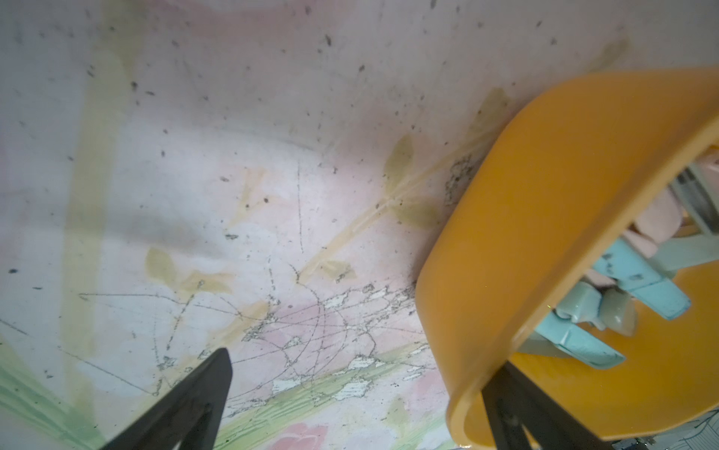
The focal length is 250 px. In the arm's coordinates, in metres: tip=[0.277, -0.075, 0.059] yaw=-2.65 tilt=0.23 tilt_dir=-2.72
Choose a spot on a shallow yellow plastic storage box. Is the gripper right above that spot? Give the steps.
Shallow yellow plastic storage box: at (600, 143)
Going straight down, the gripper lands at: (336, 277)
Gap right in the picture ~ 0.068 m
Gap up in the picture ~ 0.074 m
Picture right, in the arm's axes = (cos(yaw), sin(yaw)) = (cos(-2.65), sin(-2.65)) = (-0.882, -0.472)
Picture up, in the arm's axes = (-sin(yaw), cos(yaw)) = (0.472, -0.882)
Move = gap right * picture right + gap up * picture up = 0.068 * (-0.882, -0.472) + 0.074 * (0.472, -0.882) = (-0.025, -0.097) m
New position = tip + move = (0.277, -0.075) + (-0.025, -0.097) = (0.252, -0.172) m
Length of the move = sqrt((-0.025)**2 + (-0.097)**2) = 0.100 m
Lined up (within 0.02 m)? 0.100 >= 0.02, so no
